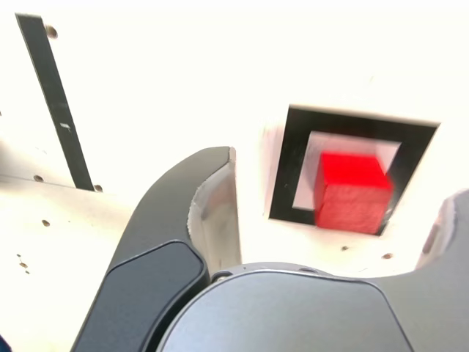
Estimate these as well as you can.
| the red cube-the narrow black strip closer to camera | red cube |
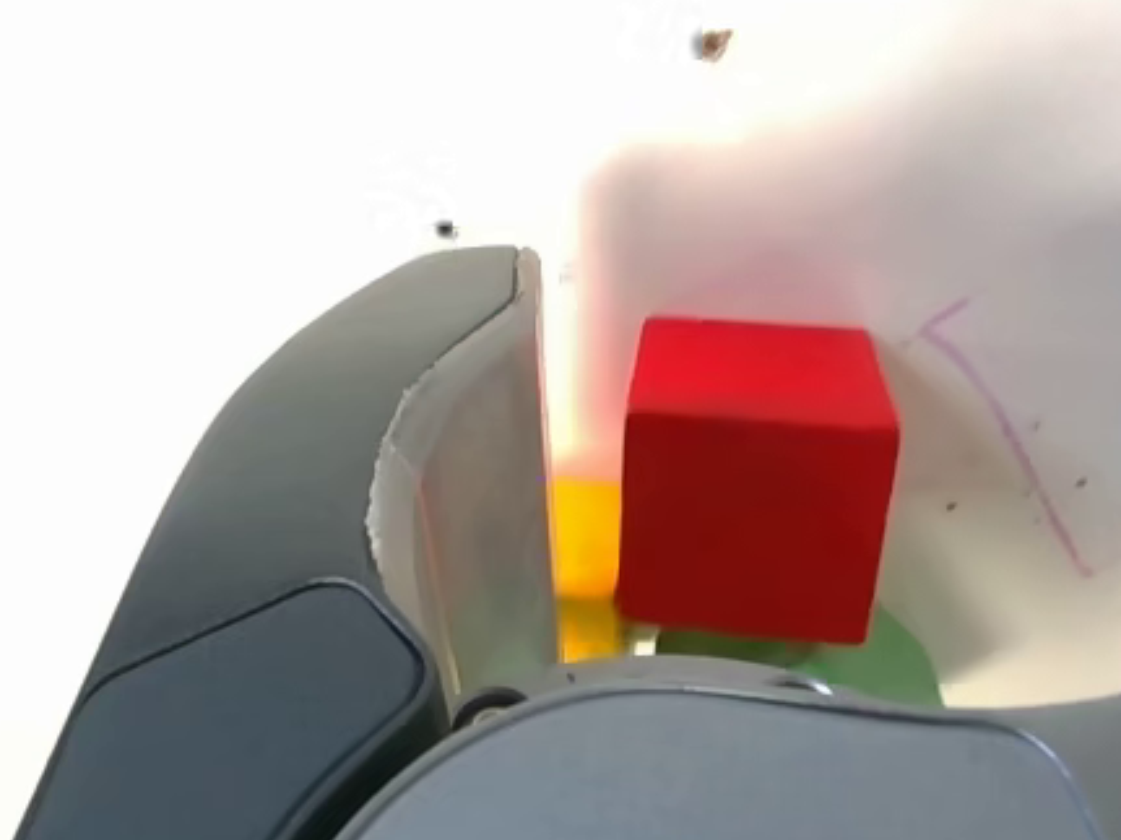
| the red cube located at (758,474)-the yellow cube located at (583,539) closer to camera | red cube |
